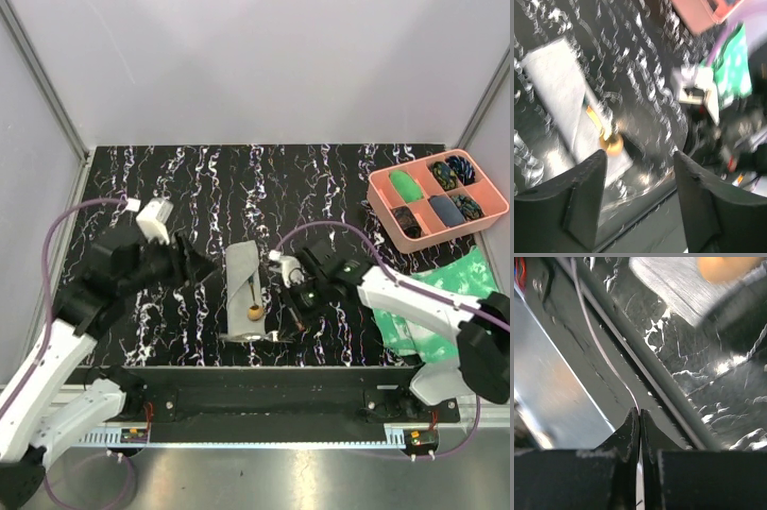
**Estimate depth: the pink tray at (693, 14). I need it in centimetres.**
55

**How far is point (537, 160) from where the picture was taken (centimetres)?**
33

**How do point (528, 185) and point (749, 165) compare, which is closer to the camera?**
point (528, 185)

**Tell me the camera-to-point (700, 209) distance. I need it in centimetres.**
8

